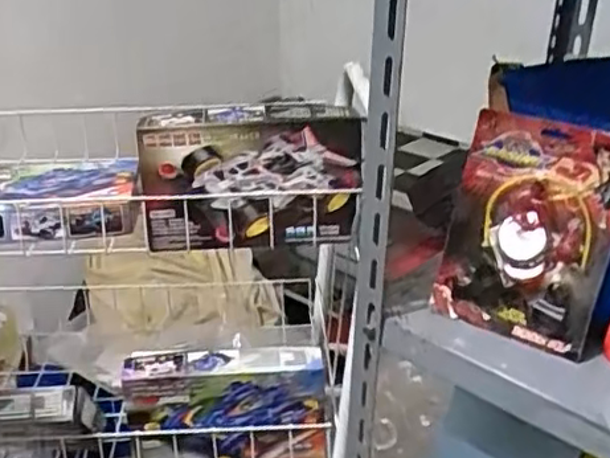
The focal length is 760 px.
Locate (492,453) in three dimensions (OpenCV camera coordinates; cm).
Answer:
(23.0, 27.5, 95.2)

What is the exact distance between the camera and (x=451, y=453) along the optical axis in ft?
3.235

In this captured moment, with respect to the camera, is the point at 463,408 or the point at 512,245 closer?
the point at 512,245

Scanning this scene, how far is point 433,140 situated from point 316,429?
165.0 cm

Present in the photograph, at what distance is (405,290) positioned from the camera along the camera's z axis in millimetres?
840

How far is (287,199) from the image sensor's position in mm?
821

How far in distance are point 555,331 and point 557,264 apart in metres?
0.063

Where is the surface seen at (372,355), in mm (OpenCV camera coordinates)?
(70, 132, 803)

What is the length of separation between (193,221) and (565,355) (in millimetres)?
390

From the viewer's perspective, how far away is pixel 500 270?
74.6cm

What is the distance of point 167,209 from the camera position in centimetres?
81.9

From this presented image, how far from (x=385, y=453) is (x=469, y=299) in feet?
2.680

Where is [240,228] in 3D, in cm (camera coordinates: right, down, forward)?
(-7.0, -0.1, 82.0)

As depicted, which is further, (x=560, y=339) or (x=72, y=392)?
(x=72, y=392)

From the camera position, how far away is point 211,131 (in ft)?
2.610

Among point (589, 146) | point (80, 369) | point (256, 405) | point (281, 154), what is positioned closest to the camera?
point (589, 146)

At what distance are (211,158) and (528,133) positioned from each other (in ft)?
1.052

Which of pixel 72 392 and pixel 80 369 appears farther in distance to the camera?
pixel 80 369

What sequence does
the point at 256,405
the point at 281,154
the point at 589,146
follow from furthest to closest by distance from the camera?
the point at 256,405 > the point at 281,154 > the point at 589,146

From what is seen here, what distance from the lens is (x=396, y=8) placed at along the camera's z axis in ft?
2.189

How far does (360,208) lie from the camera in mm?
796

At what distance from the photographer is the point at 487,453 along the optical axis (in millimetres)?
955

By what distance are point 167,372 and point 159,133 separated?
0.281 m
